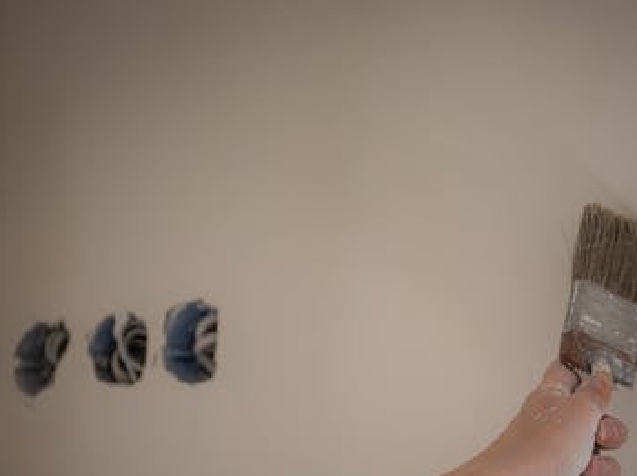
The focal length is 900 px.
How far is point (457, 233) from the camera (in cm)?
62.9
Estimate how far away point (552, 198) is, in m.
0.598
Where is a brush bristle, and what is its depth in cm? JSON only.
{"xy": [616, 253], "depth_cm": 55.5}
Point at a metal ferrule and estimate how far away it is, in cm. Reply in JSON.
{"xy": [605, 329], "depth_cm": 55.5}
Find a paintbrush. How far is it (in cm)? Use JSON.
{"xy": [599, 340], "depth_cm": 55.4}
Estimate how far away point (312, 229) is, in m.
0.692
